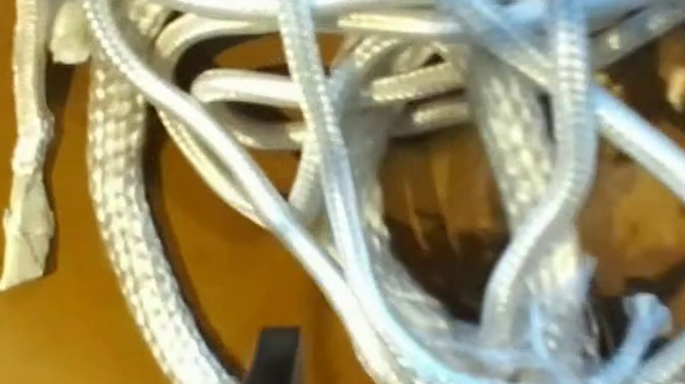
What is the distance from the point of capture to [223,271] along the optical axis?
22.0cm

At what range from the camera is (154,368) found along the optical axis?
0.233m

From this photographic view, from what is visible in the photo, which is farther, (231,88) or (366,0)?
(231,88)

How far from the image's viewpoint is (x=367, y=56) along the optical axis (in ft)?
0.594

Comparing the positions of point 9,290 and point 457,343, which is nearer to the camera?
point 457,343

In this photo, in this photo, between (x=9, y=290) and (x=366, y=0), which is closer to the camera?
(x=366, y=0)

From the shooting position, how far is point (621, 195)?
0.634ft

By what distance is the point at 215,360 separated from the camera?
0.716ft

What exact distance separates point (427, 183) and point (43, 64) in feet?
0.291

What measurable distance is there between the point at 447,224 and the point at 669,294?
49mm

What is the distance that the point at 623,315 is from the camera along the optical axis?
0.193 meters

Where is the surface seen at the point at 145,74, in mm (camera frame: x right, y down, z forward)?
(-40, -24, 196)

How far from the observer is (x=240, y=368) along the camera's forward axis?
0.224 metres

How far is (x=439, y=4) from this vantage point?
0.163 meters

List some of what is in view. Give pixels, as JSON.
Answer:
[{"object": "ropes", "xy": [523, 140]}]

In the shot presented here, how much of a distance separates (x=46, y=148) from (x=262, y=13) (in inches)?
3.06

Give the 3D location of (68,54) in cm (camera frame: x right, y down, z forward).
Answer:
(-6.0, -3.0, 21.1)

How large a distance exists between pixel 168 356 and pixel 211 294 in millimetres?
18
